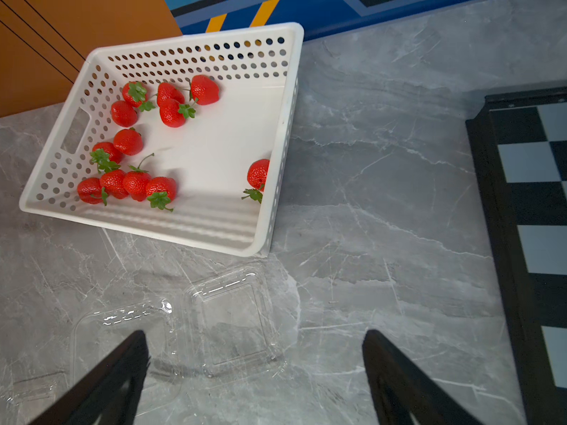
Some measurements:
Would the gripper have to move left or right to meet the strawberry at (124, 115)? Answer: left
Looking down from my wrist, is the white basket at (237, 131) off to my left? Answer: Yes
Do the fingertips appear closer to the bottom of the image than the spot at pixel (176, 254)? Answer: Yes
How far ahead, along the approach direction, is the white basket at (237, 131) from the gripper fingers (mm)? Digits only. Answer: 303
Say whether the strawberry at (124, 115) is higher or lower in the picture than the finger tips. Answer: Higher
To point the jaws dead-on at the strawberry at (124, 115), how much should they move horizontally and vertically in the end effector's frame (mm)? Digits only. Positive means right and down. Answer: (-227, -38)
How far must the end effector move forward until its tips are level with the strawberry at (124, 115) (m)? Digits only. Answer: 0.362
